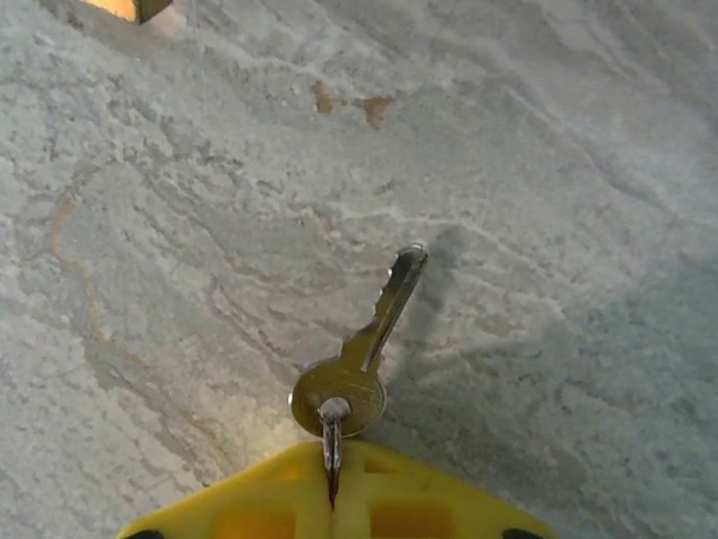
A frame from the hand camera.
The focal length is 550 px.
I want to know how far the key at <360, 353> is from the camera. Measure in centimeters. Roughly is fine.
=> 9 centimeters.
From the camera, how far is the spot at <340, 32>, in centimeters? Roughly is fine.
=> 8 centimeters.
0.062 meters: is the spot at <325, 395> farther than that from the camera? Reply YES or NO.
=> YES.
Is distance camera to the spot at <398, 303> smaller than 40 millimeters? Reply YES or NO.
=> NO.
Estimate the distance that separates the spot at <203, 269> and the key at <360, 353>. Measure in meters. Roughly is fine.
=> 0.03 meters.
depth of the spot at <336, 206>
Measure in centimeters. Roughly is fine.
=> 8 centimeters.
